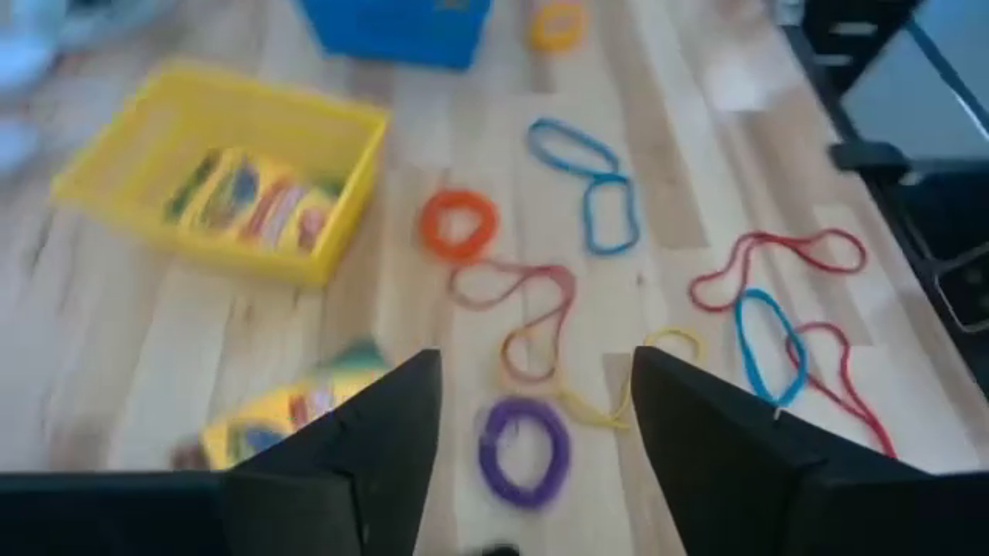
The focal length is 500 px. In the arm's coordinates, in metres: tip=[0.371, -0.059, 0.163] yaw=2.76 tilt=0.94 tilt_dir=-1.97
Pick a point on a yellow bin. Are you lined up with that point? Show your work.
Yellow bin: at (201, 110)
Going straight down, the gripper lands at: (508, 509)
Error right in the image ≈ -0.202 m
Error up in the image ≈ 0.230 m
Image right, in the arm's axes = (cos(yaw), sin(yaw)) = (cos(2.76), sin(2.76)) = (-0.928, 0.372)
Image up, in the arm's axes = (-sin(yaw), cos(yaw)) = (-0.372, -0.928)
Move = error right × image right + error up × image up = -0.202 × (-0.928, 0.372) + 0.230 × (-0.372, -0.928) = (0.102, -0.289) m
Target = tip + move = (0.371, -0.059) + (0.102, -0.289) = (0.473, -0.348) m
Length of the move = √(0.102² + (-0.289)²) = 0.306 m
Lined up (within 0.02 m)? 0.306 ≥ 0.02, so no
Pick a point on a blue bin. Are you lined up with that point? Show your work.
Blue bin: at (421, 31)
Going straight down, the gripper lands at: (508, 509)
Error right in the image ≈ -0.068 m
Error up in the image ≈ 0.330 m
Image right, in the arm's axes = (cos(yaw), sin(yaw)) = (cos(2.76), sin(2.76)) = (-0.928, 0.372)
Image up, in the arm's axes = (-sin(yaw), cos(yaw)) = (-0.372, -0.928)
Move = error right × image right + error up × image up = -0.068 × (-0.928, 0.372) + 0.330 × (-0.372, -0.928) = (-0.060, -0.332) m
Target = tip + move = (0.371, -0.059) + (-0.060, -0.332) = (0.311, -0.391) m
Length of the move = √((-0.060)² + (-0.332)²) = 0.337 m
Lined up (within 0.02 m)? 0.337 ≥ 0.02, so no
